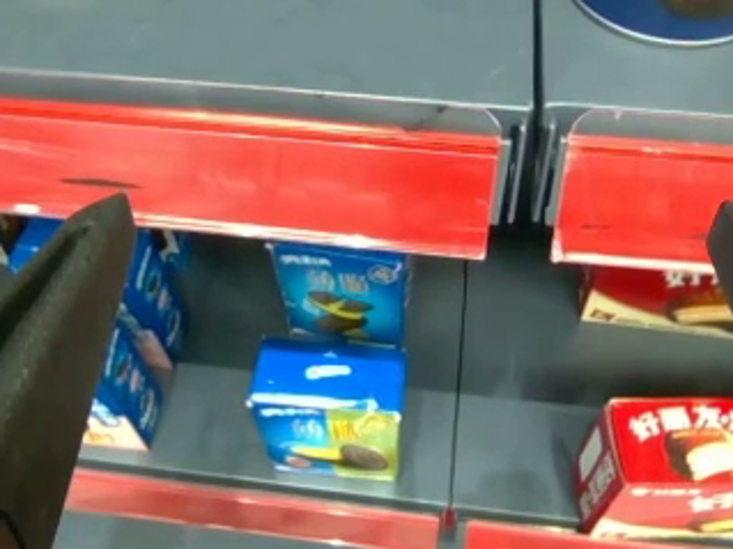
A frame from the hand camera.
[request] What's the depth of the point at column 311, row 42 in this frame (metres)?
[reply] 0.243 m
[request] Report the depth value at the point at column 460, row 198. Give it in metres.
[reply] 0.235 m
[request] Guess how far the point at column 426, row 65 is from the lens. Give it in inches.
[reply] 9.2 in
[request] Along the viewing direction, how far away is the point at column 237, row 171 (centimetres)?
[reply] 24.2 cm
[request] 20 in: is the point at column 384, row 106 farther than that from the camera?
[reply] no
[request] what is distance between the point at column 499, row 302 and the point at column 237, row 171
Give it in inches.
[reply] 16.7 in
